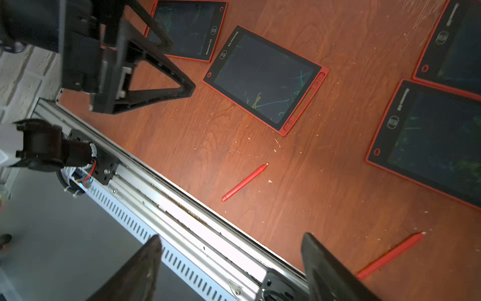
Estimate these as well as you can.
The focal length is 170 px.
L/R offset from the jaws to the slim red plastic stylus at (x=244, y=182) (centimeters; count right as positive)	1.8
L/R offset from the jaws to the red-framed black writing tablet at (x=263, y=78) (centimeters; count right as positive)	5.7
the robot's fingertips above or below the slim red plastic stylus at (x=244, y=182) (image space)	below
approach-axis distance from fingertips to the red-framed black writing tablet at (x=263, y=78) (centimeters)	30.9
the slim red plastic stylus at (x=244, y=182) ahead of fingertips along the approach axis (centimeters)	20.8
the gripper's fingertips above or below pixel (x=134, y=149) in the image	below
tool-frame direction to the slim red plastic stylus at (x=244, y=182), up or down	down
